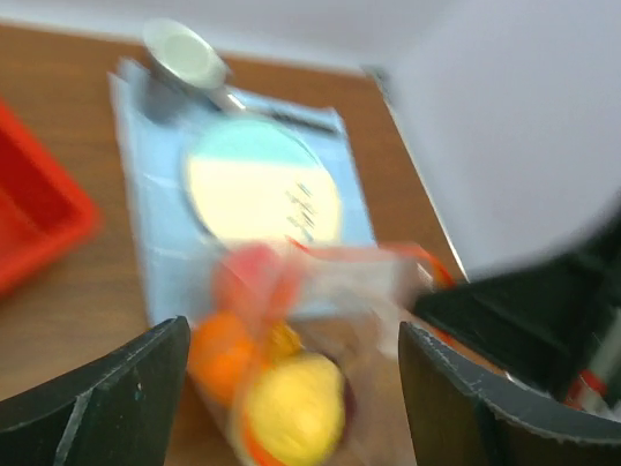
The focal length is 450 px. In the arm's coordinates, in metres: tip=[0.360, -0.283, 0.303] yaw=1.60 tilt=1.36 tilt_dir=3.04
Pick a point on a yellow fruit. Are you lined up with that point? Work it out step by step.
Yellow fruit: pixel (294, 406)
Where the gripper would land if lowered straight down: (108, 425)
Error right in the image ≈ 0.088 m
Error up in the image ≈ 0.003 m
Image right, in the arm's axes = (cos(yaw), sin(yaw)) = (cos(1.60), sin(1.60)) = (-0.029, 1.000)
Image up, in the arm's axes = (-sin(yaw), cos(yaw)) = (-1.000, -0.029)
Move = error right × image right + error up × image up = 0.088 × (-0.029, 1.000) + 0.003 × (-1.000, -0.029) = (-0.006, 0.088) m
New position = tip + move = (0.360, -0.283) + (-0.006, 0.088) = (0.354, -0.195) m
Distance to move = √((-0.006)² + 0.088²) = 0.088 m
Lined up (within 0.02 m)? 0.088 ≥ 0.02, so no
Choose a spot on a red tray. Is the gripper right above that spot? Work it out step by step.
Red tray: pixel (25, 213)
Where the gripper would land if lowered straight down: (108, 425)
Error right in the image ≈ -0.102 m
Error up in the image ≈ 0.162 m
Image right, in the arm's axes = (cos(yaw), sin(yaw)) = (cos(1.60), sin(1.60)) = (-0.029, 1.000)
Image up, in the arm's axes = (-sin(yaw), cos(yaw)) = (-1.000, -0.029)
Move = error right × image right + error up × image up = -0.102 × (-0.029, 1.000) + 0.162 × (-1.000, -0.029) = (-0.159, -0.107) m
New position = tip + move = (0.360, -0.283) + (-0.159, -0.107) = (0.201, -0.390) m
Distance to move = √((-0.159)² + (-0.107)²) = 0.192 m
Lined up (within 0.02 m)? 0.192 ≥ 0.02, so no
